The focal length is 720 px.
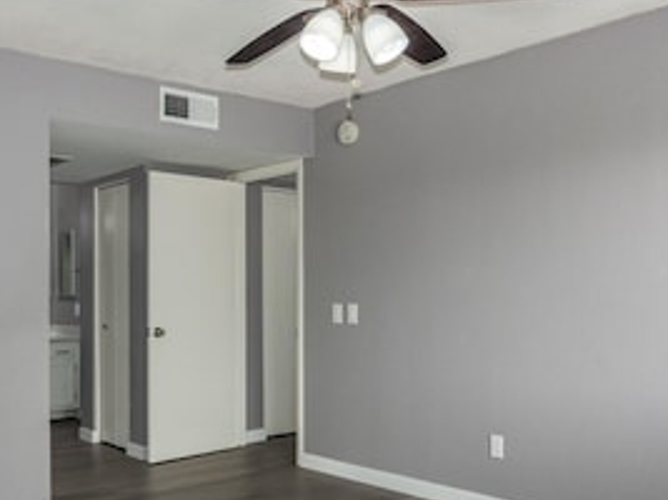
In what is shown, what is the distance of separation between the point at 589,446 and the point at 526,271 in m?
0.91

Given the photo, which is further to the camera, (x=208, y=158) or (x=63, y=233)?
(x=63, y=233)

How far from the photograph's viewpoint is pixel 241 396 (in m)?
5.56

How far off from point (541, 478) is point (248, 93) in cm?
279

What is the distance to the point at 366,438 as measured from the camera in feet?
14.9

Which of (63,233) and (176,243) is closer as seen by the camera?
(176,243)

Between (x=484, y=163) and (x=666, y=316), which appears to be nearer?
(x=666, y=316)

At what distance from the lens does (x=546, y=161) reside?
3.73 meters

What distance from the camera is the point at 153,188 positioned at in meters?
5.12

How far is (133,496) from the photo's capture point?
4149 mm

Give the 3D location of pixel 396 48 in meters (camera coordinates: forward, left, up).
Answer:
(2.32, -0.19, 0.62)

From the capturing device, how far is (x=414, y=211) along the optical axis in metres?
4.34

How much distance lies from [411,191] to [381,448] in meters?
1.59

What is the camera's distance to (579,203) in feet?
11.8

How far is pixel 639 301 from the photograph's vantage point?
337 centimetres

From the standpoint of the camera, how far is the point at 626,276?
3.42 metres

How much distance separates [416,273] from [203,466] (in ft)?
6.69

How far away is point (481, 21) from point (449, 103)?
78 cm

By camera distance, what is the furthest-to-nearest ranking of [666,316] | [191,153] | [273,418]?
[273,418] > [191,153] > [666,316]

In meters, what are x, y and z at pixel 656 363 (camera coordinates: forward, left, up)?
(3.30, -1.44, -0.52)

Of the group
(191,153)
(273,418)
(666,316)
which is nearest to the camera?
(666,316)

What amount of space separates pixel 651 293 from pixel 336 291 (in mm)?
2029

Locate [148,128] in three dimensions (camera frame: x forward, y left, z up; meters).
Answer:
(4.13, 1.06, 0.68)
